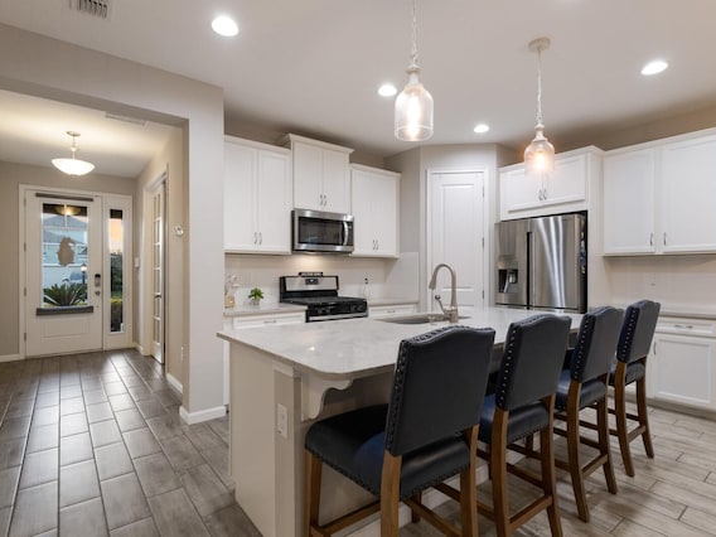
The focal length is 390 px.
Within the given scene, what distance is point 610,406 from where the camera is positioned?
3.50m

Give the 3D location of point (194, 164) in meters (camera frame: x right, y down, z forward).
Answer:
(-1.30, -0.83, 3.13)

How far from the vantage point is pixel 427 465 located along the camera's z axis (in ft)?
4.15

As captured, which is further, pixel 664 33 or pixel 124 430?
pixel 124 430

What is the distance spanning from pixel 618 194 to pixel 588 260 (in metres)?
0.72

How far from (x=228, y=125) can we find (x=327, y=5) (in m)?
2.09

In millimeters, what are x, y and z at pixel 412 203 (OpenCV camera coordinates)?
(695, -820, 4909)

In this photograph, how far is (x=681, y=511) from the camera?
77.4 inches

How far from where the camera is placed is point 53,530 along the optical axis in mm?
1851

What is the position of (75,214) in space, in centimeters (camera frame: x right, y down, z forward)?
(-404, -77, 562)

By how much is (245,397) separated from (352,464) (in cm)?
81

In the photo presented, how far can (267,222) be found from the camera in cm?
394

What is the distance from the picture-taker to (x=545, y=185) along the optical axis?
418cm

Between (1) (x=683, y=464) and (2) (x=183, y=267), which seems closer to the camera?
(1) (x=683, y=464)

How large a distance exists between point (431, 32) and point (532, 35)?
0.67 m

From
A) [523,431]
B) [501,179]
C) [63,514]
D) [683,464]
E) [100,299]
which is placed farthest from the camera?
[100,299]

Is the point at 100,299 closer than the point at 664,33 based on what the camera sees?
No

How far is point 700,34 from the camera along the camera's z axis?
8.20 ft

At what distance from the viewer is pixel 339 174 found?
4.47 meters

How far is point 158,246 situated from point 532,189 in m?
4.46

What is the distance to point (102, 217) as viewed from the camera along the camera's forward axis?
19.0 ft

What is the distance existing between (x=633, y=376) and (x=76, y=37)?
13.6 feet

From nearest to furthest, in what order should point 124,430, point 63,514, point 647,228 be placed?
point 63,514, point 124,430, point 647,228
